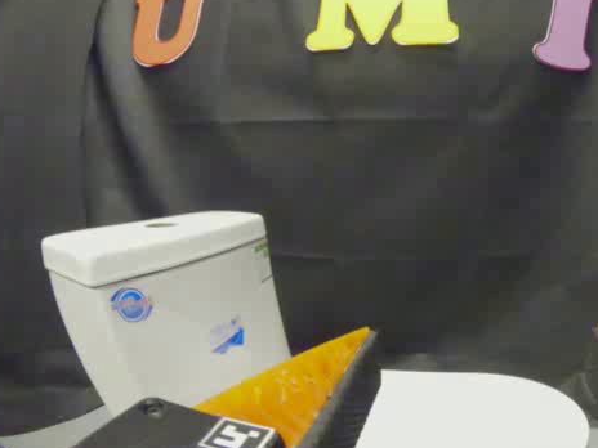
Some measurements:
camera-to-small blue-and-white sticker at (228, 335) distance (meters) = 0.60
the spot at pixel (540, 304) or the toilet tank at (168, 270) nearer camera = toilet tank at (168, 270)
the spot at pixel (579, 286) distance from lens (meters) = 0.93
more remote of the spot at pixel (487, 282) and the spot at pixel (202, 280) = spot at pixel (487, 282)
farther from camera (the spot at pixel (306, 218) vs the spot at pixel (500, 224)) = spot at pixel (306, 218)
camera-to-spot at pixel (481, 325) distance (meters) = 1.07
the small blue-and-white sticker at (228, 335)–the toilet tank at (168, 270) distance (meters) = 0.17
